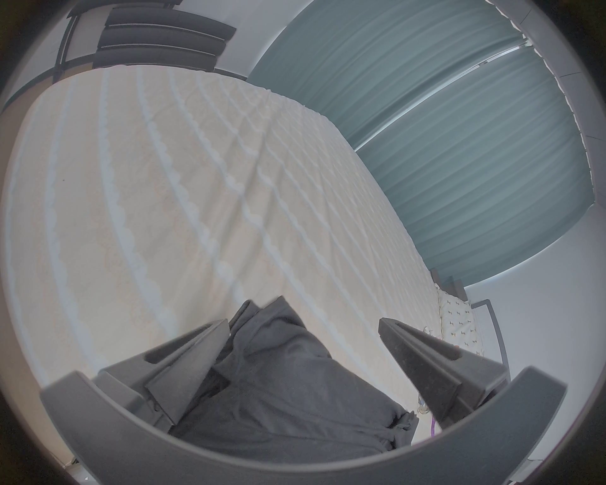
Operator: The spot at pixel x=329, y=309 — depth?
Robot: Its depth is about 25.1 centimeters.
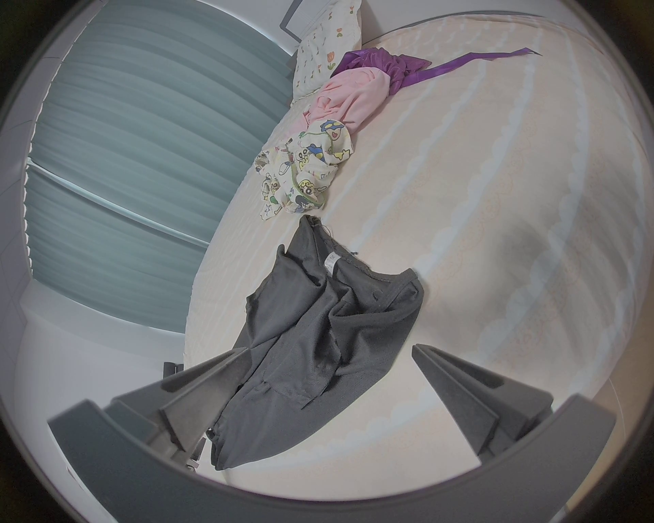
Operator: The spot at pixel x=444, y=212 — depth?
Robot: Its depth is about 13.6 centimeters.
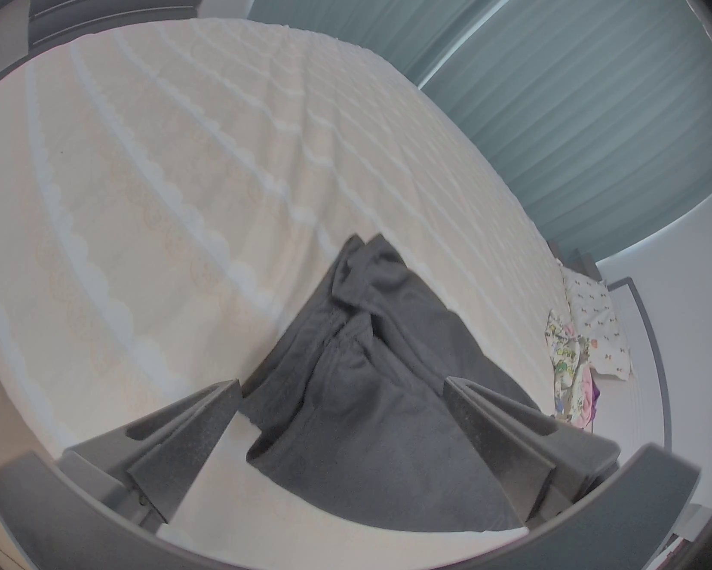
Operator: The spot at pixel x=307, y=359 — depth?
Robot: Its depth is about 13.6 centimeters.
